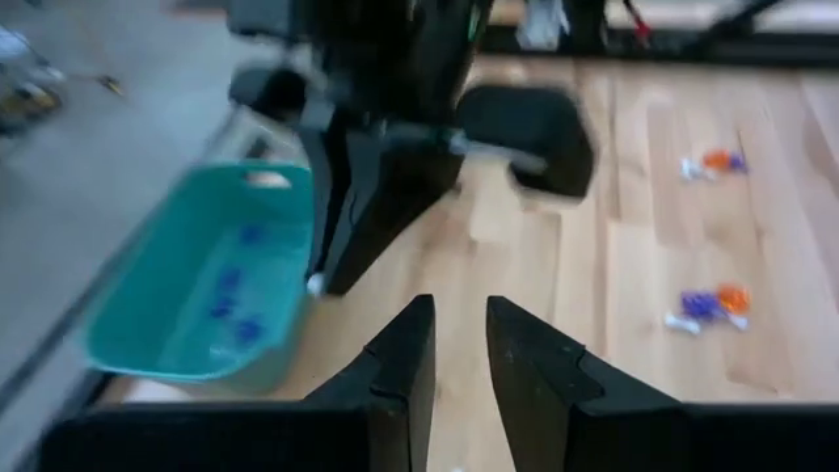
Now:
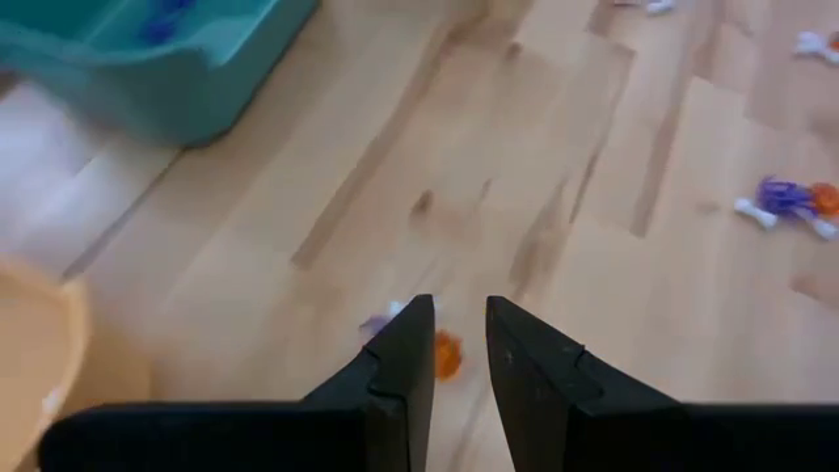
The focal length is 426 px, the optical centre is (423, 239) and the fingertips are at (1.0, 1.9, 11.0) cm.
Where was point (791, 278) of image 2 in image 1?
[726, 372]
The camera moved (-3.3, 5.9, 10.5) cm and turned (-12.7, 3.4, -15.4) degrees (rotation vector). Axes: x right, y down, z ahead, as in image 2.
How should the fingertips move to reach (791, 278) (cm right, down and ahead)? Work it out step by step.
Match in image 1: (726, 372)
Lens distortion: small
Without the rotation = (726, 372) rotated by (12.7, -3.4, 15.4) degrees = (644, 336)
Parallax in x = 644 - 791 = -147 px
Pixels from centre = 644 - 423 = 221 px
Depth = (focal length × move right - pixels from centre × move ahead) / parallax = (426 × (-3.3) - 221 × 10.5) / (-147) = (-1405.8 - 2320.5) / (-147) = -3726.3 / (-147) = 25.3 cm
Right of the camera ≈ 22.1 cm
Down from the camera ≈ 2.3 cm
Offset = (right, down, depth) - fingertips = (22.1, 2.3, 25.3) - (1.0, 1.9, 11.0) = (21.1, 0.4, 14.3) cm
Would the fingertips close on that exact spot? no
